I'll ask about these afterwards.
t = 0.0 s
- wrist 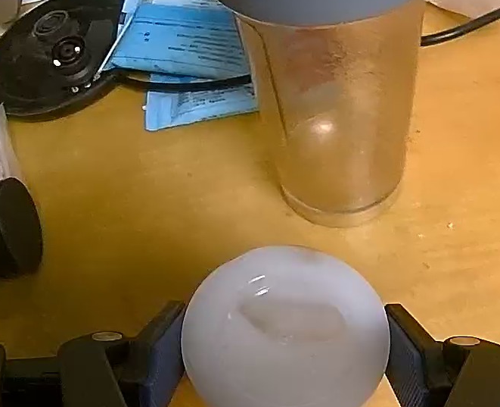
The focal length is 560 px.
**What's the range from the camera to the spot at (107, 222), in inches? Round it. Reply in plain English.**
Seen from the camera, the spot at (107, 222) lies at a depth of 12 inches.

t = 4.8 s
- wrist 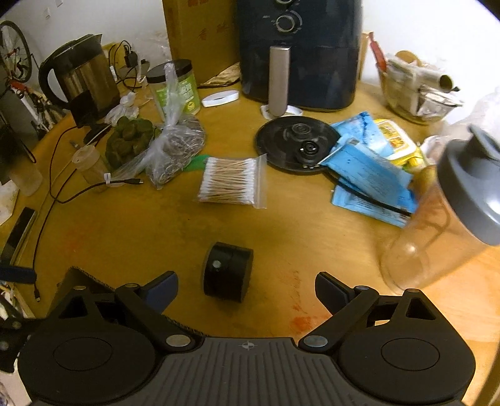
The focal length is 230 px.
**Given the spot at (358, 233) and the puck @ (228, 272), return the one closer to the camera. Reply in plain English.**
Of the spot at (358, 233) and the puck @ (228, 272), the camera is closer to the puck @ (228, 272).

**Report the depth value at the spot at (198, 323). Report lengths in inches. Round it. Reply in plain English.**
The distance from the camera to the spot at (198, 323) is 8 inches.

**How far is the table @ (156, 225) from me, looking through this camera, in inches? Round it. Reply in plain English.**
The estimated depth of the table @ (156, 225) from the camera is 11 inches.

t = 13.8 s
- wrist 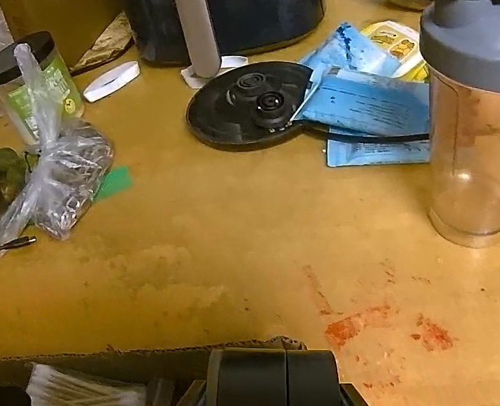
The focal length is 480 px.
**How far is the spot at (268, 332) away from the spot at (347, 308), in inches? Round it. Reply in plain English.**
The actual distance between the spot at (268, 332) and the spot at (347, 308) is close to 2 inches.

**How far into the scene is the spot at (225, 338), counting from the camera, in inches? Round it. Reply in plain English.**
The spot at (225, 338) lies at roughly 13 inches from the camera.

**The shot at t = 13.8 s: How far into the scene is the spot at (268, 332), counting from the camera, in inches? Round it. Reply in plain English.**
The camera is separated from the spot at (268, 332) by 12 inches.

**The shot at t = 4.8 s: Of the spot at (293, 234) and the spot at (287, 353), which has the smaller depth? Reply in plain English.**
Of the spot at (287, 353) and the spot at (293, 234), the one nearer the lens is the spot at (287, 353).

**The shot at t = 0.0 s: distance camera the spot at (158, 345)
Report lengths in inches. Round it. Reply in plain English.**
The scene depth at the spot at (158, 345) is 4 inches.

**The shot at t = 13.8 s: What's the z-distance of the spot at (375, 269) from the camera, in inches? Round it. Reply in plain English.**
The distance between the lens and the spot at (375, 269) is 12 inches.

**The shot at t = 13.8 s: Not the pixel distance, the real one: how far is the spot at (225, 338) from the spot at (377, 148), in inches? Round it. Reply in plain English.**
Measured point to point, the spot at (225, 338) and the spot at (377, 148) are 7 inches apart.

